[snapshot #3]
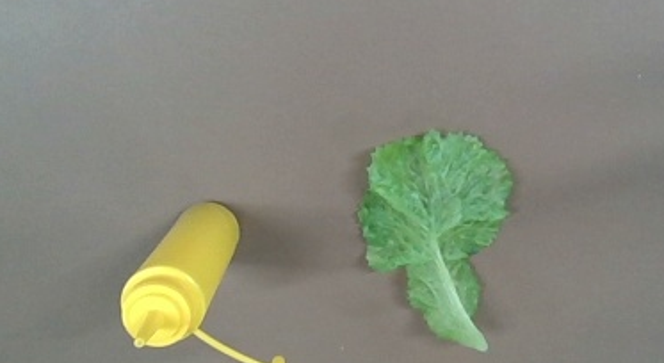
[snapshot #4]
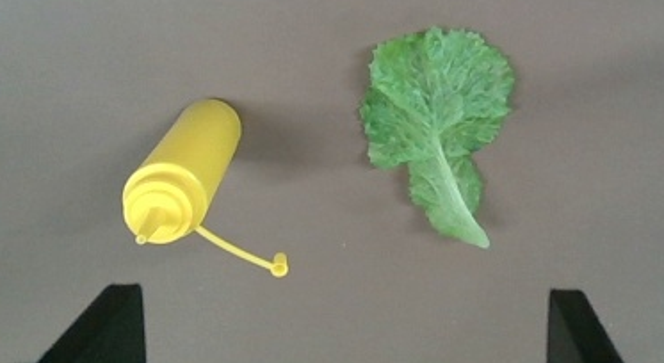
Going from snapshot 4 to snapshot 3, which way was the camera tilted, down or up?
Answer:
up
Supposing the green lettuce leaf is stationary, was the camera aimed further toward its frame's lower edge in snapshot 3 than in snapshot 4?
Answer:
no
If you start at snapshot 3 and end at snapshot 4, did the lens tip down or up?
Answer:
down
